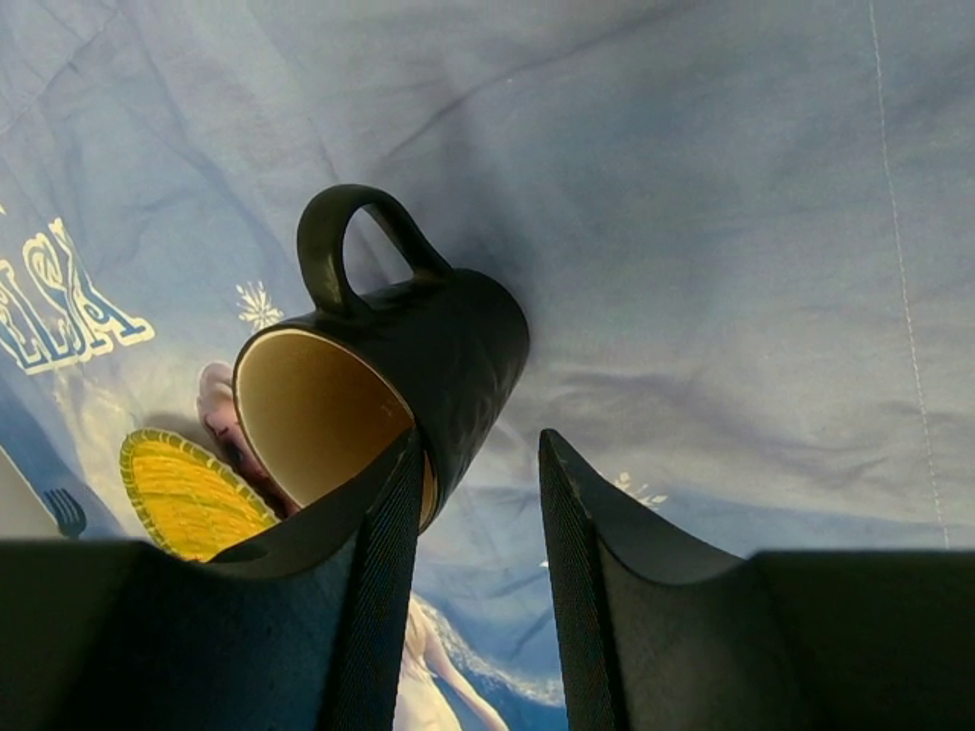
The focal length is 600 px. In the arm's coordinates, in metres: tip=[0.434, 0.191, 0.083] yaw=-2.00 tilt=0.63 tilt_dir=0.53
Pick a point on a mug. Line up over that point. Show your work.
Mug: at (424, 354)
Going straight down, the gripper lands at: (576, 339)
Error right in the picture ~ -0.020 m
Error up in the picture ~ 0.016 m, after correcting for the viewing angle (in raw pixels, the point is below the landing spot)
Picture right, in the arm's axes = (cos(yaw), sin(yaw)) = (cos(-2.00), sin(-2.00)) = (-0.416, -0.909)
Picture up, in the arm's axes = (-sin(yaw), cos(yaw)) = (0.909, -0.416)
Move = error right * picture right + error up * picture up = -0.020 * (-0.416, -0.909) + 0.016 * (0.909, -0.416) = (0.023, 0.012) m
New position = tip + move = (0.434, 0.191) + (0.023, 0.012) = (0.457, 0.203) m
Length of the move = sqrt(0.023**2 + 0.012**2) = 0.026 m
Lined up to begin with (within 0.02 m)? 0.026 >= 0.02, so no
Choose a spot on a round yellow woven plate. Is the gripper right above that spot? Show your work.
Round yellow woven plate: at (194, 506)
Going straight down, the gripper lands at: (576, 339)
Error right in the picture ~ -0.261 m
Error up in the picture ~ -0.198 m
Picture right, in the arm's axes = (cos(yaw), sin(yaw)) = (cos(-2.00), sin(-2.00)) = (-0.416, -0.909)
Picture up, in the arm's axes = (-sin(yaw), cos(yaw)) = (0.909, -0.416)
Move = error right * picture right + error up * picture up = -0.261 * (-0.416, -0.909) + (-0.198) * (0.909, -0.416) = (-0.071, 0.320) m
New position = tip + move = (0.434, 0.191) + (-0.071, 0.320) = (0.363, 0.511) m
Length of the move = sqrt((-0.071)**2 + 0.320**2) = 0.328 m
Lined up (within 0.02 m)? 0.328 >= 0.02, so no
